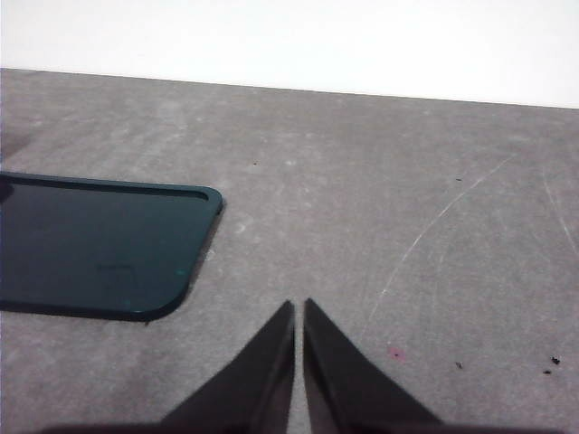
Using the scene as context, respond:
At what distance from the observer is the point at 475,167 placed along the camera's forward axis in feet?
1.557

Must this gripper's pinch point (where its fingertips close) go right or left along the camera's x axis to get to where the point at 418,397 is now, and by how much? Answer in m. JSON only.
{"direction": "right", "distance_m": 0.067}

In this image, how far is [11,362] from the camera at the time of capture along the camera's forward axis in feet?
0.766

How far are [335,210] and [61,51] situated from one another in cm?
59.2

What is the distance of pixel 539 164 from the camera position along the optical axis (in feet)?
1.606

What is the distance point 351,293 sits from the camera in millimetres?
294

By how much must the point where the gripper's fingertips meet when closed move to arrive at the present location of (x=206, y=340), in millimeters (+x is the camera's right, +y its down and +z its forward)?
(-57, 48, 130)

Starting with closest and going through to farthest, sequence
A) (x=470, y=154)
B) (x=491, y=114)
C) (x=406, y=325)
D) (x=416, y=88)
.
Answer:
1. (x=406, y=325)
2. (x=470, y=154)
3. (x=491, y=114)
4. (x=416, y=88)

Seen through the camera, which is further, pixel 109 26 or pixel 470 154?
pixel 109 26

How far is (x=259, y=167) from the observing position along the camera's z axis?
0.449 meters

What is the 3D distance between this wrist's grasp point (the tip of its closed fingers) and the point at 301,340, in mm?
142

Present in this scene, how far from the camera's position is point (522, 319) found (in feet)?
0.919

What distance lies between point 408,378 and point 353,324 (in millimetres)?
48

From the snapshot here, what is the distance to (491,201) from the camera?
1.351 ft

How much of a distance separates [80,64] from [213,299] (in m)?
0.607

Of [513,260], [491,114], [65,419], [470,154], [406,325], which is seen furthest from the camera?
[491,114]

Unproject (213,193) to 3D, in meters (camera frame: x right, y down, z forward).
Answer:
(-0.078, -0.021, 0.384)

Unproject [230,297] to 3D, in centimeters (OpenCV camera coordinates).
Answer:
(-4.6, 5.7, 28.5)

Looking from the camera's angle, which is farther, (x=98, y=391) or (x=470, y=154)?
(x=470, y=154)

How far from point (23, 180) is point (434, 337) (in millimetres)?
390

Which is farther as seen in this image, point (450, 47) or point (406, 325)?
point (450, 47)

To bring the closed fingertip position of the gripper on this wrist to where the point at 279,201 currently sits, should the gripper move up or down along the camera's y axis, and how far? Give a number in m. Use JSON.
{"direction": "up", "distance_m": 0.044}

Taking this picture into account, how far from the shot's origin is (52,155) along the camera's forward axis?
448mm

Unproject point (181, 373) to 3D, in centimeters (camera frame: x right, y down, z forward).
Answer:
(-6.6, 9.0, 23.3)

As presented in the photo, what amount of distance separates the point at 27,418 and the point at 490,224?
14.60 inches

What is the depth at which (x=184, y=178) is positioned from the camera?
1.383 ft

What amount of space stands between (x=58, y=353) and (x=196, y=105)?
0.437 meters
